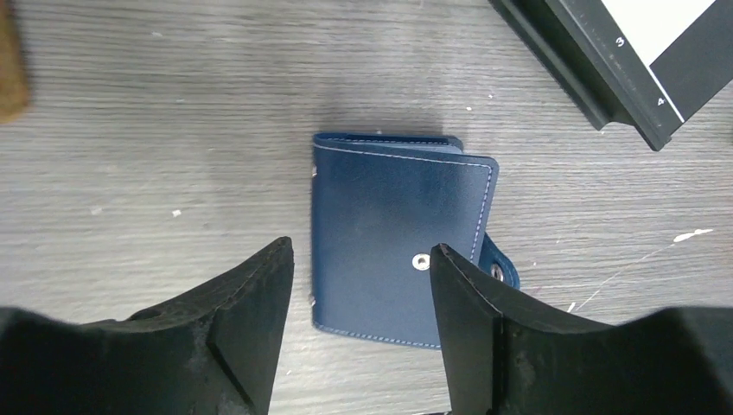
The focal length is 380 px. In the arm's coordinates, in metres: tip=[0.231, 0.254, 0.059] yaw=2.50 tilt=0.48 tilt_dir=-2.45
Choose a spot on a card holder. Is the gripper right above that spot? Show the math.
Card holder: at (403, 190)
Spot straight below the gripper: (355, 223)
Offset right in the image ≈ 0.022 m
Offset up in the image ≈ 0.016 m
Image right, in the arm's axes = (cos(yaw), sin(yaw)) = (cos(2.50), sin(2.50)) = (-0.801, 0.598)
Image up, in the arm's axes = (-sin(yaw), cos(yaw)) = (-0.598, -0.801)
Move = offset right · image right + offset up · image up = 0.022 · (-0.801, 0.598) + 0.016 · (-0.598, -0.801) = (-0.027, 0.000) m
Target = tip + move = (0.231, 0.254) + (-0.027, 0.000) = (0.204, 0.254) m
Distance to move = √((-0.027)² + 0.000²) = 0.027 m
Lined up (within 0.02 m)? 0.027 ≥ 0.02, so no
